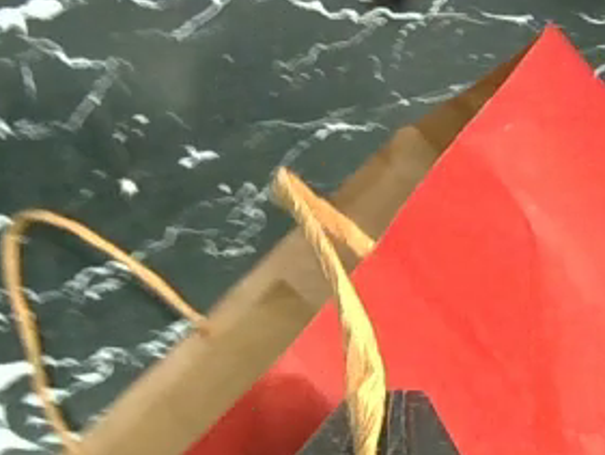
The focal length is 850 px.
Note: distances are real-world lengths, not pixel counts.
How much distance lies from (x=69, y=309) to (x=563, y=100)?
23.3 cm

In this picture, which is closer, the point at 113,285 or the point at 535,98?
the point at 535,98

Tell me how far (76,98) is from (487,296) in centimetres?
26.8

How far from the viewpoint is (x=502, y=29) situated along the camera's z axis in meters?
0.451

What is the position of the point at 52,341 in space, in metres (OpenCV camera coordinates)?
(-0.104, 0.049, 0.372)

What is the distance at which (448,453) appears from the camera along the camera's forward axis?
109mm

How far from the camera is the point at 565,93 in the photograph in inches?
9.33

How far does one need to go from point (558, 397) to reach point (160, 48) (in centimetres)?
28.6

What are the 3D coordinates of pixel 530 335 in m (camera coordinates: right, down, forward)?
(0.056, 0.026, 0.202)

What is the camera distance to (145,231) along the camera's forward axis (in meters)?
0.392

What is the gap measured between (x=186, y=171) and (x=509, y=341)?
0.236 meters

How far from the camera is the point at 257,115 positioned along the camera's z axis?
1.371 feet

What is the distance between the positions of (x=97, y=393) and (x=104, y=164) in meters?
0.103

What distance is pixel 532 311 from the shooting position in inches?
8.07

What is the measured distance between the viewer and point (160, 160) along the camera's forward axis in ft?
1.327

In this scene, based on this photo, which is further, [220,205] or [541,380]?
[220,205]

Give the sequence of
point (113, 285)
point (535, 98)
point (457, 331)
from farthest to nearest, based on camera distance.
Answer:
point (113, 285) > point (535, 98) > point (457, 331)

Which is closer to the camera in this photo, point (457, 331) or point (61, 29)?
point (457, 331)

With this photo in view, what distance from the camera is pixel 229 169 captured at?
1.335 feet

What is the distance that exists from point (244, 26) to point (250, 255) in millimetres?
117

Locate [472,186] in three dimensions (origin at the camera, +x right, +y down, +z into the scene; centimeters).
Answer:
(4.2, -1.0, 20.6)

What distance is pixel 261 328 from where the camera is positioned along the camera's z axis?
15.02 inches

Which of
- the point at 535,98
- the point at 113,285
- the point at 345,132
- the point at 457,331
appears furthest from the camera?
the point at 345,132
